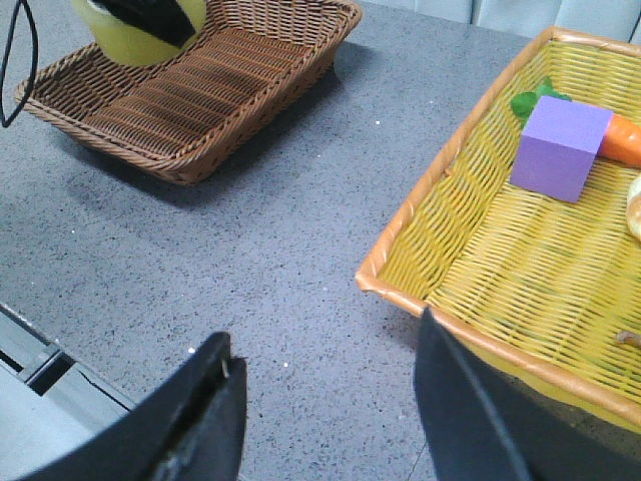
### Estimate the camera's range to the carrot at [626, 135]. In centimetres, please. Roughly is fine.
44 cm

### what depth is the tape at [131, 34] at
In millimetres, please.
429 mm

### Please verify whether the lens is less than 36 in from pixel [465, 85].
yep

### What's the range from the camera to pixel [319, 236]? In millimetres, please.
440 mm

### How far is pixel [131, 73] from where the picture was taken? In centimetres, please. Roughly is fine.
60 cm

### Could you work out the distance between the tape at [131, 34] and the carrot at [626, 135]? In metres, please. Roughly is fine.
0.44 m

